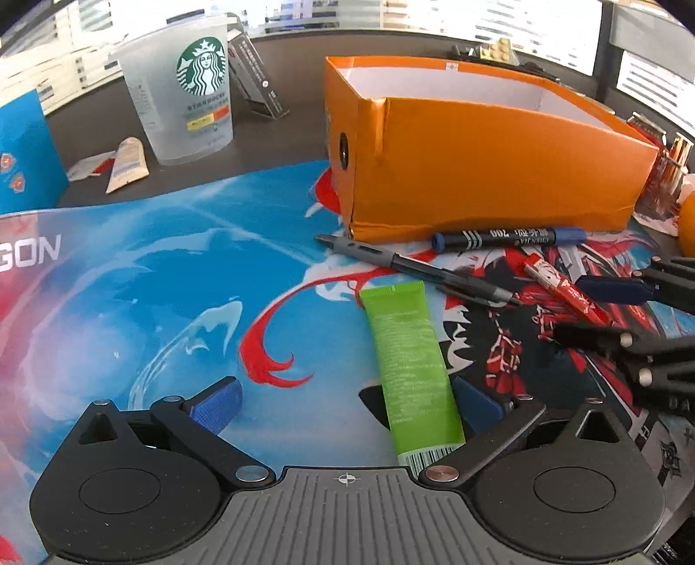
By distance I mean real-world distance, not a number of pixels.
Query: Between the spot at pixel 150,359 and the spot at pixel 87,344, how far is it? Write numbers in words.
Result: six centimetres
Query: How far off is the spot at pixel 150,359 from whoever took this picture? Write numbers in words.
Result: sixteen centimetres
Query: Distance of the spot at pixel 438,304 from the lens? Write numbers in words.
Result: nineteen centimetres
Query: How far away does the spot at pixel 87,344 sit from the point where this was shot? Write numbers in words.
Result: seventeen centimetres
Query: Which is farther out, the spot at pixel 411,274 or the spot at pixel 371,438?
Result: the spot at pixel 411,274
